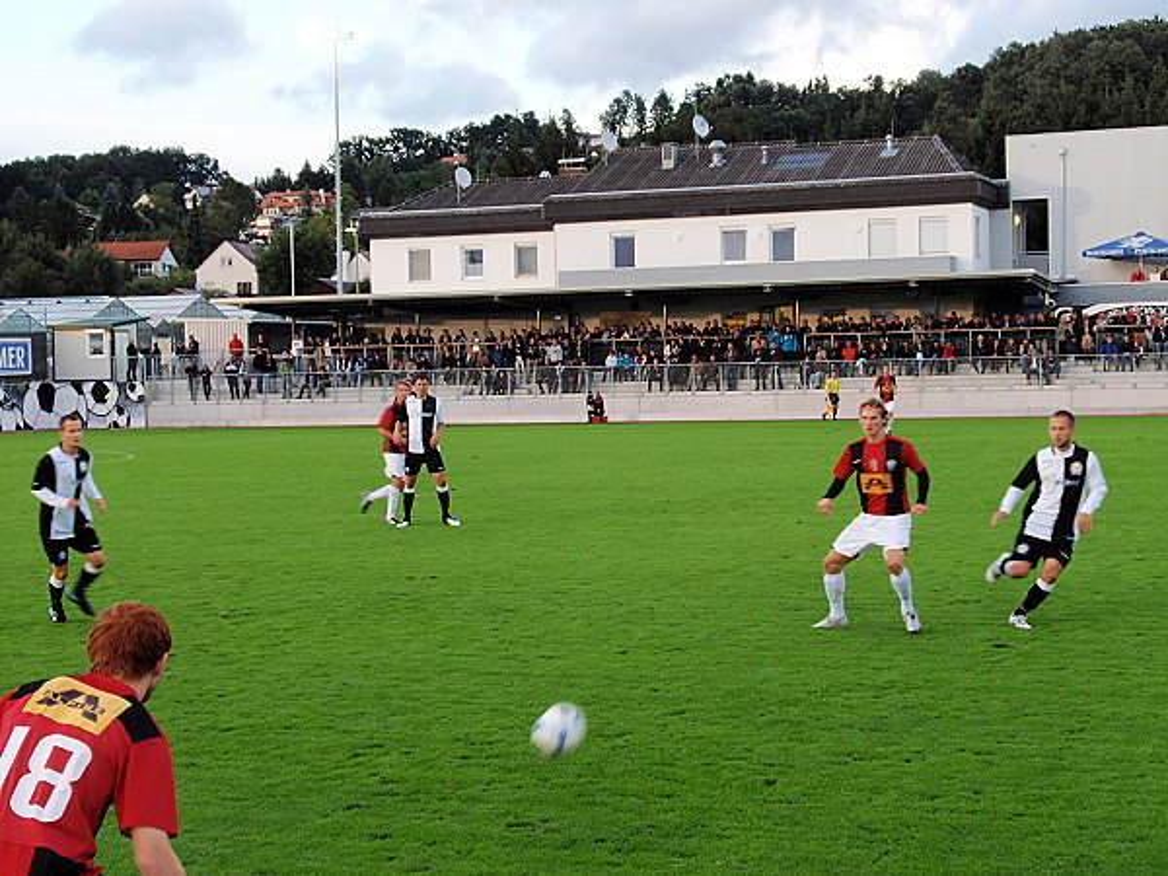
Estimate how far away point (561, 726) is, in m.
7.652
